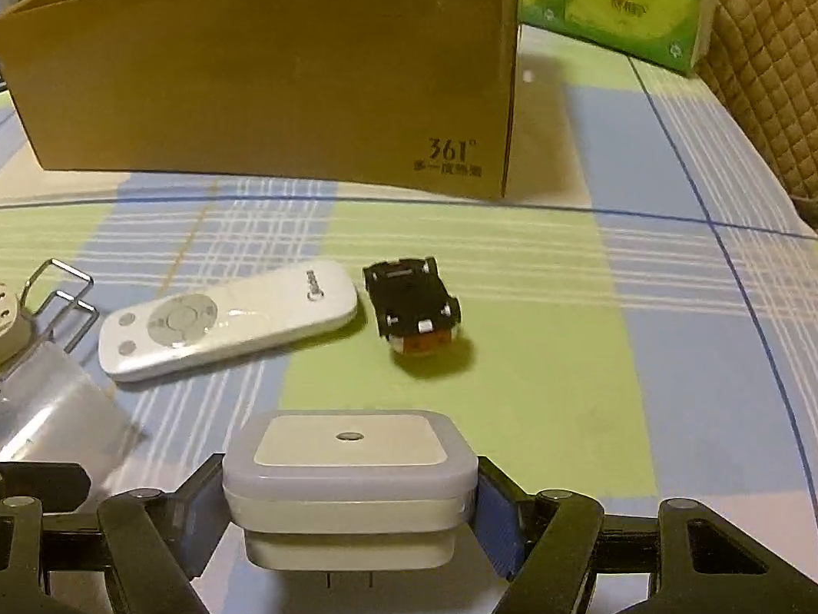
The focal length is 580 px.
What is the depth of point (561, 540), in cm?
7.8
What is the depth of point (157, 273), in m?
0.285
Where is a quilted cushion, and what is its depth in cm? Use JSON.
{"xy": [805, 46], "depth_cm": 47.3}
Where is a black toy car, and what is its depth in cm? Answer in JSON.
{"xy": [417, 313], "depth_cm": 21.7}
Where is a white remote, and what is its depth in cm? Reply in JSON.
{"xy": [237, 316], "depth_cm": 23.8}
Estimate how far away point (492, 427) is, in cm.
20.8
